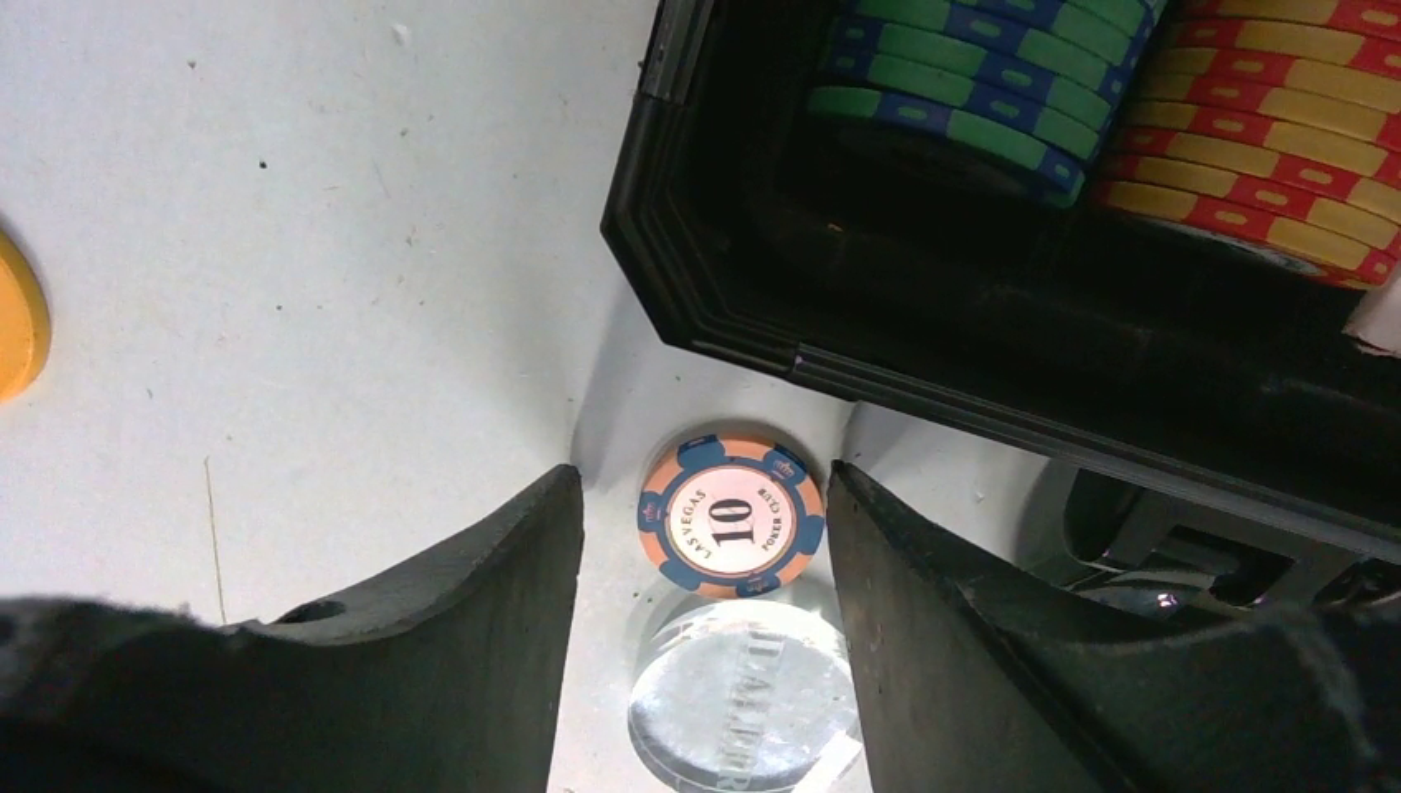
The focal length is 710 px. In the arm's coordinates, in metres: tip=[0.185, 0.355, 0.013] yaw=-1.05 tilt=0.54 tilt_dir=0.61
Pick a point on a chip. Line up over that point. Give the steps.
Chip: pixel (732, 521)
Spot straight below the gripper: (703, 481)
Gap right in the picture ~ 0.007 m
Gap up in the picture ~ -0.011 m
Picture right, in the arm's axes = (cos(yaw), sin(yaw)) = (cos(-1.05), sin(-1.05)) = (0.498, -0.867)
Picture up, in the arm's axes = (-sin(yaw), cos(yaw)) = (0.867, 0.498)
Move = gap right * picture right + gap up * picture up = 0.007 * (0.498, -0.867) + (-0.011) * (0.867, 0.498) = (-0.006, -0.012) m
New position = tip + move = (0.185, 0.355) + (-0.006, -0.012) = (0.179, 0.343) m
Length of the move = sqrt((-0.006)**2 + (-0.012)**2) = 0.013 m
Lined up already (within 0.02 m)? 0.013 < 0.02, so yes
